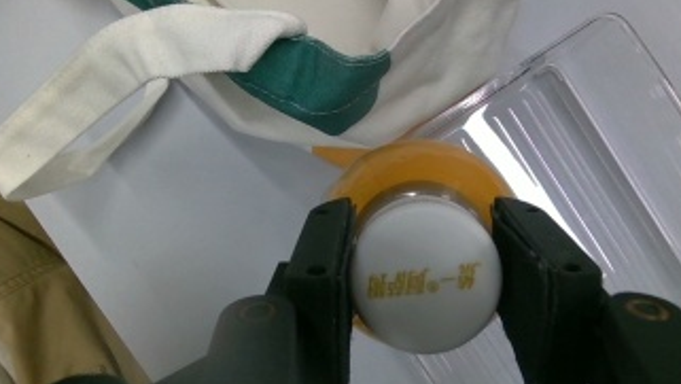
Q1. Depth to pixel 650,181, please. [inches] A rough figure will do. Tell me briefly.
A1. Roughly 10 inches from the viewpoint.

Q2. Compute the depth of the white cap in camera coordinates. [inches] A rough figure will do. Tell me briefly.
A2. Estimated at 3 inches.

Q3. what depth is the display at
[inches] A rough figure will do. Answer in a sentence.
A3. I can't tell, because I don't see any display.

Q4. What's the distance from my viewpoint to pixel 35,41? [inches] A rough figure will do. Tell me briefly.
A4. Close to 12 inches.

